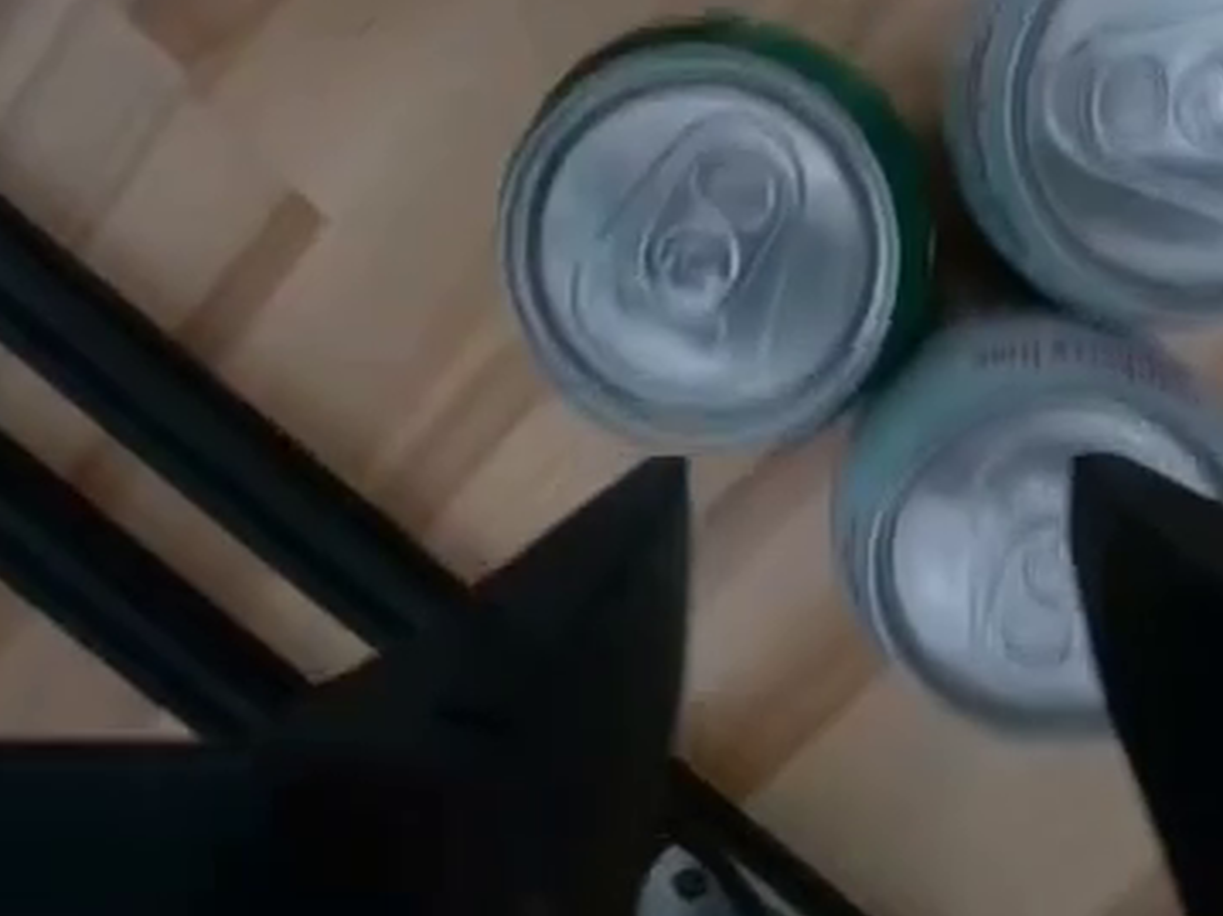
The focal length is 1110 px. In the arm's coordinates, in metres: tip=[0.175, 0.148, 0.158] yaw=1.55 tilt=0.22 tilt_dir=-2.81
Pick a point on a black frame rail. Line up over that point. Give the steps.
Black frame rail: pixel (83, 342)
Where the gripper would land: (867, 410)
Offset right in the image ≈ -0.189 m
Offset up in the image ≈ -0.008 m (measured parallel to the ground, though from here the point appears above the landing spot)
Image right, in the arm's axes = (cos(yaw), sin(yaw)) = (cos(1.55), sin(1.55)) = (0.021, 1.000)
Image up, in the arm's axes = (-sin(yaw), cos(yaw)) = (-1.000, 0.021)
Move = offset right * image right + offset up * image up = -0.189 * (0.021, 1.000) + (-0.008) * (-1.000, 0.021) = (0.004, -0.189) m
Target = tip + move = (0.175, 0.148) + (0.004, -0.189) = (0.179, -0.041) m
Length of the move = sqrt(0.004^2 + (-0.189)^2) = 0.189 m
Already lined up (within 0.02 m)? 0.189 >= 0.02, so no
